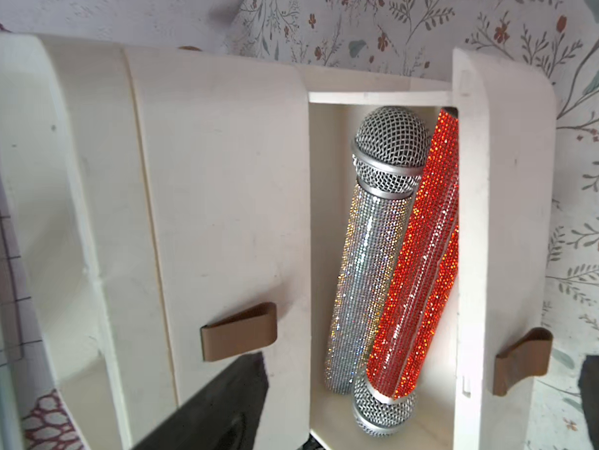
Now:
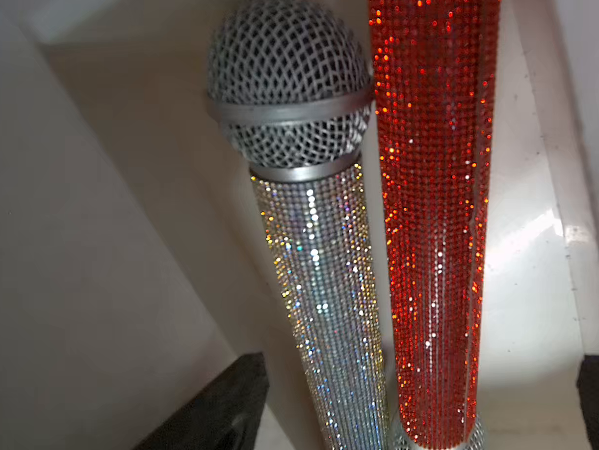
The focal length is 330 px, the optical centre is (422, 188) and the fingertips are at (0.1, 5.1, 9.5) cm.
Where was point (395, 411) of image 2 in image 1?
[365, 359]
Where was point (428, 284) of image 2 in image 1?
[412, 283]
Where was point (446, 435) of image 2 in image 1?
[388, 388]
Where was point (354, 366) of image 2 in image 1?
[360, 308]
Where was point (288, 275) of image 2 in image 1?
[351, 235]
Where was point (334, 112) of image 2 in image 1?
[401, 173]
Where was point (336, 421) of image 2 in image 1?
[337, 336]
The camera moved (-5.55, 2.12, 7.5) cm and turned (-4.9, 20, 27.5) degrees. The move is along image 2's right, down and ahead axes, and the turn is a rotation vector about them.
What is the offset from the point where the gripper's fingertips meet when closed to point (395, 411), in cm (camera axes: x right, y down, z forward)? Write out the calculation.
Same point in image 1: (365, 359)
Lens distortion: small, but non-square pixels can throw off triangulation
Depth: about 17.7 cm
Right of the camera: about -1.5 cm
Down from the camera: about 11.2 cm
From the fingertips = (right, down, depth) - fingertips = (-1.5, 11.2, 17.7) - (0.1, 5.1, 9.5) = (-1.6, 6.1, 8.2) cm
Between the fingers? no
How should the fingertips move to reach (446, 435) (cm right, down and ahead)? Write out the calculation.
Same point in image 1: (388, 388)
Lens distortion: small, but non-square pixels can throw off triangulation
Depth: about 14.8 cm
Right of the camera: about 1.1 cm
Down from the camera: about 10.4 cm
From the fingertips = (right, down, depth) - fingertips = (1.1, 10.4, 14.8) - (0.1, 5.1, 9.5) = (1.0, 5.3, 5.3) cm
Between the fingers? no
